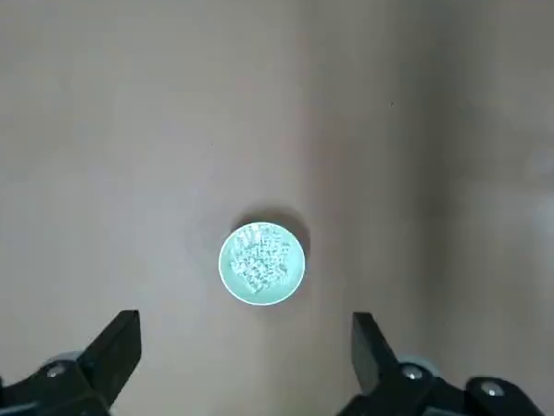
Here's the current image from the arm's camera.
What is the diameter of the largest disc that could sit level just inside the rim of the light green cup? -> 12.8 centimeters
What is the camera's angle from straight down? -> 9 degrees
